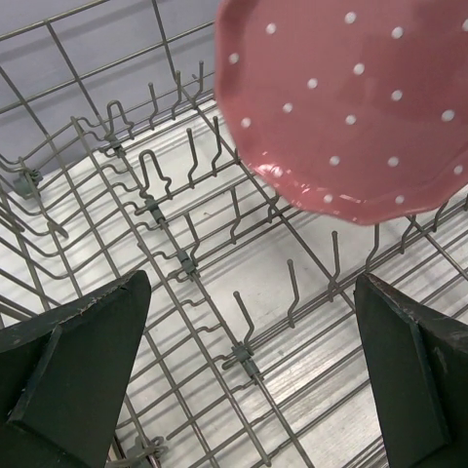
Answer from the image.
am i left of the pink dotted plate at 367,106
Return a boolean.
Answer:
True
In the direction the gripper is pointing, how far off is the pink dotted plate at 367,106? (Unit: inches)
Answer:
5.7
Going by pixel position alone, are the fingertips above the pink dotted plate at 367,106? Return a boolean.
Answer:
False
